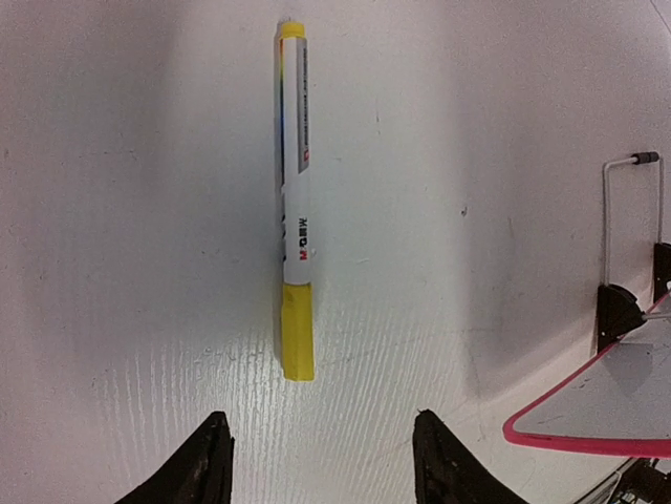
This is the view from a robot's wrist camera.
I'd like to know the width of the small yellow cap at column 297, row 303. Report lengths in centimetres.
1.1 cm.
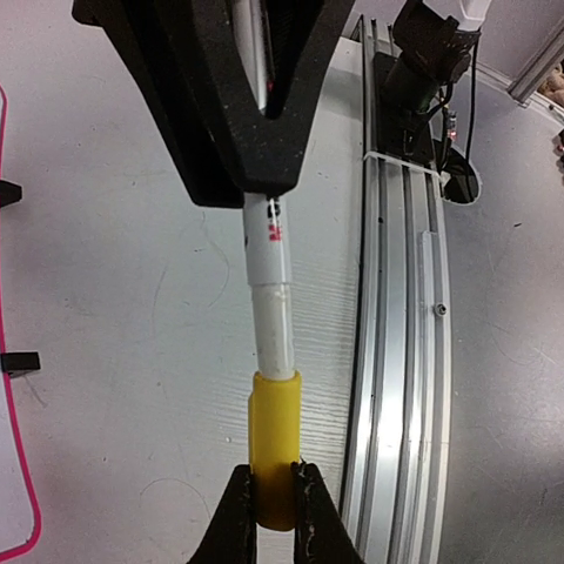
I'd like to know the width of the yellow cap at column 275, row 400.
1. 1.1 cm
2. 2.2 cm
1
